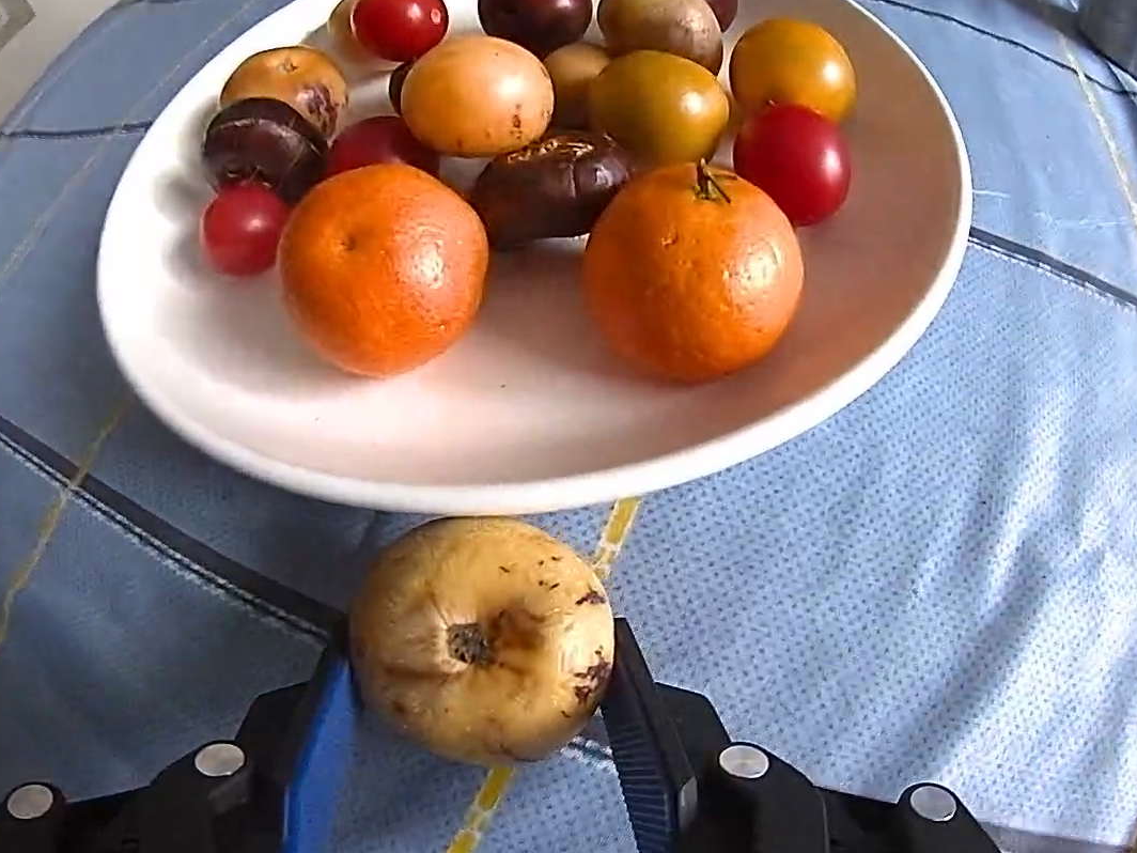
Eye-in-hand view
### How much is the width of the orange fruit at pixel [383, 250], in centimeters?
Approx. 4.4 cm.

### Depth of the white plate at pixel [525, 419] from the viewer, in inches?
Approx. 5.6 in.

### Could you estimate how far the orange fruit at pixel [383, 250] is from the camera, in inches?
Approx. 4.8 in.

